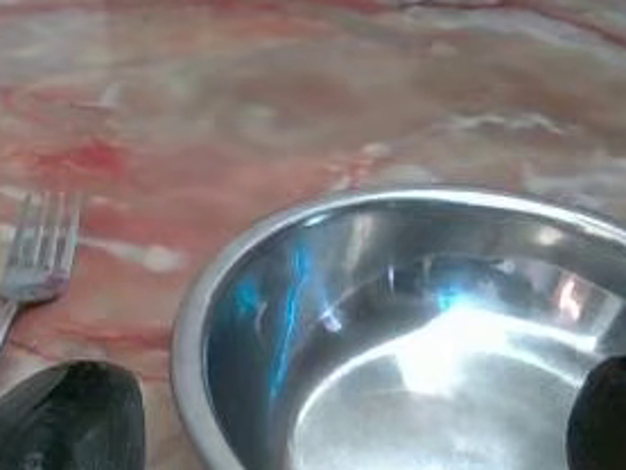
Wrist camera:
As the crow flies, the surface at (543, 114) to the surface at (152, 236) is 23 cm.
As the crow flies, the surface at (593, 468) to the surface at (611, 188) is 33 cm.
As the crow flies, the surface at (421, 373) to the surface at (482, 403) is 2 cm.
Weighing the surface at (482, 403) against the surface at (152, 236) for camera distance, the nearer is the surface at (482, 403).
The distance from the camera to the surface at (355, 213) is 28 cm.
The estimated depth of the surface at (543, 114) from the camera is 47 cm.
